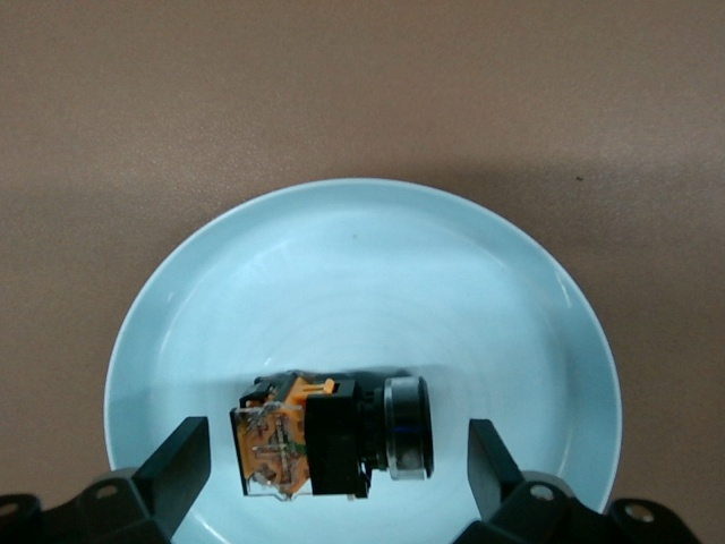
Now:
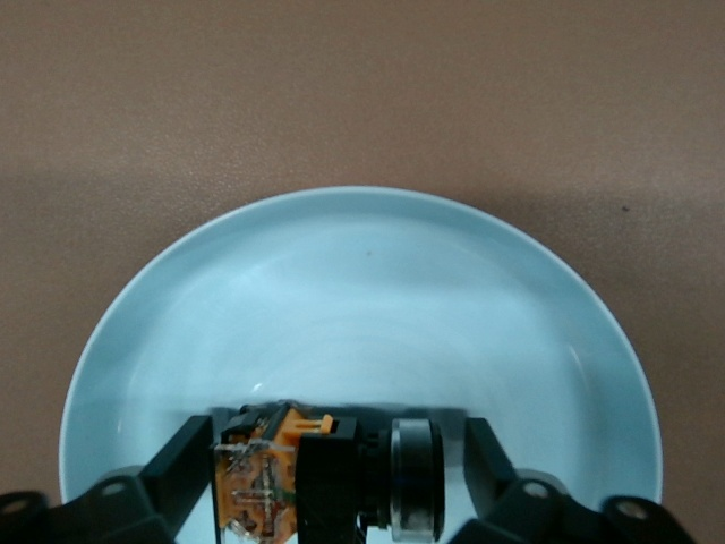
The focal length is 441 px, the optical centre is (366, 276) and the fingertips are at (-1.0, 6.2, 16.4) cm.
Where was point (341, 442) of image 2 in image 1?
[342, 400]
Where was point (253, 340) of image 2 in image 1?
[260, 320]
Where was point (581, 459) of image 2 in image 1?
[556, 406]
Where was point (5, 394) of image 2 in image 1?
[52, 384]
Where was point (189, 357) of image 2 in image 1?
[207, 339]
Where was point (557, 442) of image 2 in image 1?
[534, 391]
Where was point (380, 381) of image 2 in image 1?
[373, 347]
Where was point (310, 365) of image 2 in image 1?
[312, 338]
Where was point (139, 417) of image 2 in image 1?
[169, 394]
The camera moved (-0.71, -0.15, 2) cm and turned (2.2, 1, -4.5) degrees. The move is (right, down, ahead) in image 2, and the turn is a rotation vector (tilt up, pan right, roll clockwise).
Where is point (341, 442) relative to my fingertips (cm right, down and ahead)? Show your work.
In image 1: (342, 400)
Lens distortion: small
With the camera's turn undone = (342, 400) rotated by (-2.2, -1, 4.5) degrees = (324, 416)
Disparity in y = 416 − 442 = -26 px
Pixels from centre = 416 − 276 = 140 px
Depth = (focal length × move down − pixels from centre × move ahead) / disparity = (441 × (-0.15) − 140 × 2) / (-26) = (-66.15 − 280) / (-26) = -346.15 / (-26) = 13.3 cm
Right of the camera = (x − centre x) × depth / focal length = (341 − 366) × 13.3 / 441 = -0.8 cm
Down from the camera = (y − centre y) × depth / focal length = (442 − 276) × 13.3 / 441 = 5.0 cm
From the fingertips = (right, down, depth) − fingertips = (-0.8, 5.0, 13.3) − (-1.0, 6.2, 16.4) = (0.2, -1.2, -3.1) cm
Between the fingers? maybe
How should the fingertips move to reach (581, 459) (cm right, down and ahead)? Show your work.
In image 1: (556, 406)
Lens distortion: small
With the camera's turn undone = (556, 406) rotated by (-2.2, -1, 4.5) degrees = (538, 438)
Disparity in x = 538 − 581 = -43 px
Pixels from centre = 538 − 366 = 172 px
Depth = (focal length × move right − pixels from centre × move ahead) / disparity = (441 × (-0.71) − 172 × 2) / (-43) = (-313.11 − 344) / (-43) = -657.11 / (-43) = 15.3 cm
Right of the camera = (x − centre x) × depth / focal length = (581 − 366) × 15.3 / 441 = 7.5 cm
Down from the camera = (y − centre y) × depth / focal length = (459 − 276) × 15.3 / 441 = 6.3 cm
From the fingertips = (right, down, depth) − fingertips = (7.5, 6.3, 15.3) − (-1.0, 6.2, 16.4) = (8.5, 0.1, -1.1) cm
Between the fingers? no
